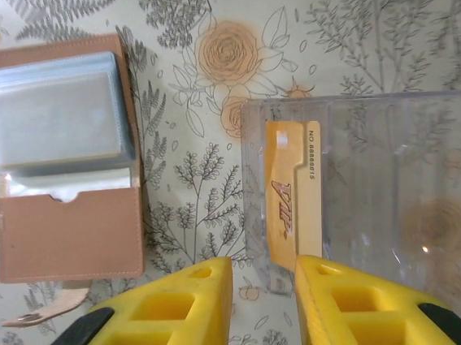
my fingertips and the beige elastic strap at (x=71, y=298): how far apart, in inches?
7.1 inches
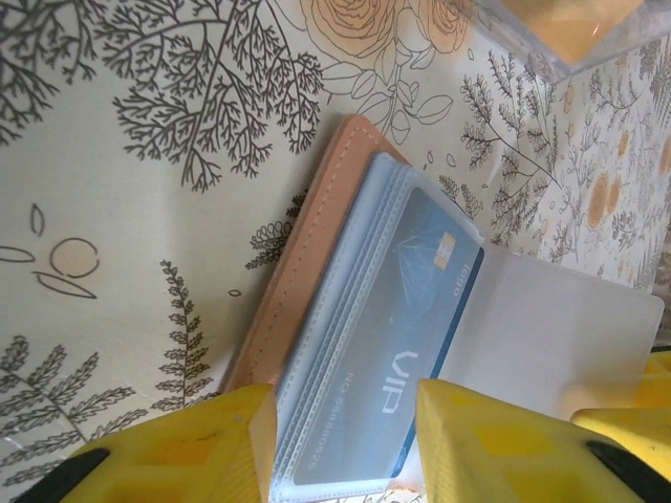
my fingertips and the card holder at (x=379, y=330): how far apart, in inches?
1.0 inches
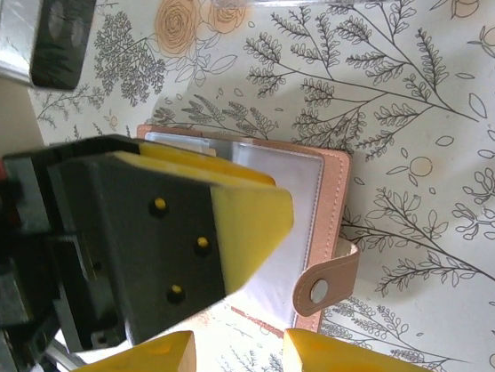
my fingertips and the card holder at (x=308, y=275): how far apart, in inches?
1.9 inches
